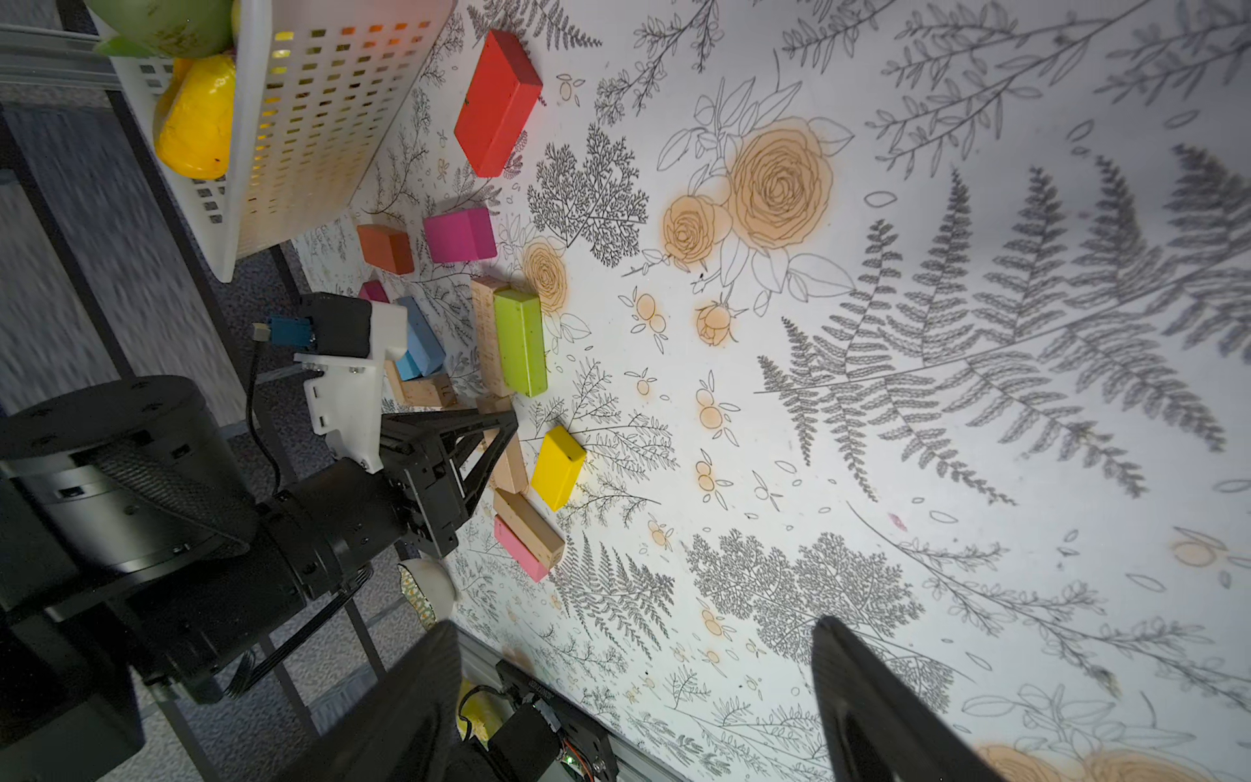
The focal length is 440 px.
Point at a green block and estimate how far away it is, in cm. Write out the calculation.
Pixel: (518, 313)
Endpoints: (516, 290), (525, 395)
Size in the image = sqrt((525 - 516)^2 + (395 - 290)^2) = 105 px
Real size ≈ 6.4 cm
Depth = focal length * real size / size in the image = 440 * 6.4 / 105 = 26.8 cm
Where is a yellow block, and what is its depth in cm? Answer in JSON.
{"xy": [562, 457], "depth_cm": 28.8}
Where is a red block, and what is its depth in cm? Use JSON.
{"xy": [505, 85], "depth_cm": 21.4}
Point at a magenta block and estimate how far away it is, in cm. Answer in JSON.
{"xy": [458, 234], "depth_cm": 28.1}
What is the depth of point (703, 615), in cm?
27.2
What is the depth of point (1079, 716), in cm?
15.6
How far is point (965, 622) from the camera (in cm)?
17.1
